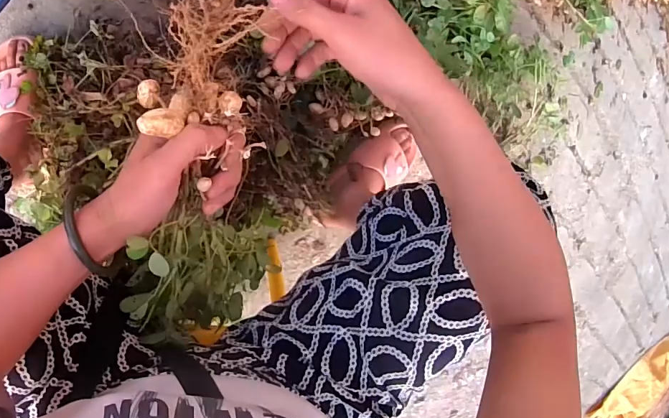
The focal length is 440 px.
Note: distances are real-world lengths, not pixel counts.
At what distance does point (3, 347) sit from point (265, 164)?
1.585ft

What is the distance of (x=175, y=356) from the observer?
0.426m

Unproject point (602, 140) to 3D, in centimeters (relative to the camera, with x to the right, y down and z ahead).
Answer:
(90.7, -19.4, 124.4)

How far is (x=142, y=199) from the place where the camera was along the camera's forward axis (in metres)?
0.266

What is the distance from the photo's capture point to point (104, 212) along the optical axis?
0.270m

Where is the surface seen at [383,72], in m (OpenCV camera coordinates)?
(0.036, -0.087, 0.281)

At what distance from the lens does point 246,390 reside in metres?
0.395

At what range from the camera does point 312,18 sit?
272mm

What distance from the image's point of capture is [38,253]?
10.12 inches

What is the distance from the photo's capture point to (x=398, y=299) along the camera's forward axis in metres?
0.464

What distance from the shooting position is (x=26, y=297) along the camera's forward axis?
0.248 m

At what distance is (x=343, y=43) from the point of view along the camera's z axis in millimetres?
274

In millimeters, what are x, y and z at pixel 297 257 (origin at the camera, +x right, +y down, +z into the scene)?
(-74, 97, 897)
